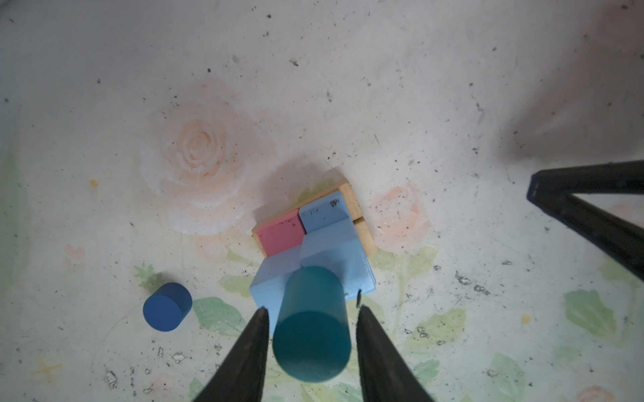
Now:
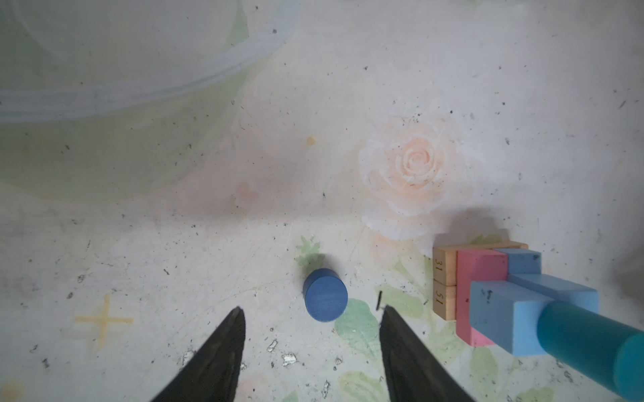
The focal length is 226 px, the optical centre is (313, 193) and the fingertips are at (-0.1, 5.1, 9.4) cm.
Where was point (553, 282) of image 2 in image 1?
[329, 235]
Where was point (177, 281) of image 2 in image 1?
[71, 332]
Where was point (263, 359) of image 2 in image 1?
[159, 362]
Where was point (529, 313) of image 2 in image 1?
[274, 291]
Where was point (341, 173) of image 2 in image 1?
[135, 197]
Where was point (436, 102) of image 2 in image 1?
[187, 70]
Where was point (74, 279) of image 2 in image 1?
[15, 351]
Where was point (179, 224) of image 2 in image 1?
[47, 294]
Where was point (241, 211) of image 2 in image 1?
[79, 267]
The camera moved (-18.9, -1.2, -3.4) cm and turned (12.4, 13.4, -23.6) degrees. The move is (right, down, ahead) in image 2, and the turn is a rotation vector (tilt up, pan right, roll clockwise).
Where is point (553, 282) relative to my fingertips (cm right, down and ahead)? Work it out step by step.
Same point in image 1: (329, 235)
Lens distortion: small
Without the rotation = (329, 235) rotated by (-12.4, -13.4, 23.6) degrees = (246, 281)
Disparity in x = 246 - 553 = -307 px
Pixels from centre = 246 - 313 = -67 px
Depth = (focal length * move right - pixels from centre * move ahead) / disparity = (226 * (-18.9) - (-67) * (-3.4)) / (-307) = (-4271.4 - 227.8) / (-307) = -4499.2 / (-307) = 14.7 cm
Right of the camera: about 15.6 cm
Down from the camera: about 5.4 cm
From the fingertips = (right, down, depth) - fingertips = (15.6, 5.4, 14.7) - (-0.1, 5.1, 9.4) = (15.7, 0.3, 5.3) cm
Between the fingers? no
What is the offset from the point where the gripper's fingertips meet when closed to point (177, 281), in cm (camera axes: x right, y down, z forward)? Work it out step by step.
Same point in image 1: (71, 332)
Lens distortion: small
Without the rotation = (71, 332) rotated by (-12.4, -13.4, 23.6) degrees = (-231, 291)
Disparity in x = -231 - 177 = -408 px
Pixels from centre = -231 - 313 = -544 px
Depth = (focal length * move right - pixels from centre * move ahead) / disparity = (226 * (-18.9) - (-544) * (-3.4)) / (-408) = (-4271.4 - 1849.6) / (-408) = -6121 / (-408) = 15.0 cm
Right of the camera: about -9.0 cm
Down from the camera: about 5.5 cm
From the fingertips = (right, down, depth) - fingertips = (-9.0, 5.5, 15.0) - (-0.1, 5.1, 9.4) = (-8.9, 0.4, 5.6) cm
Between the fingers? no
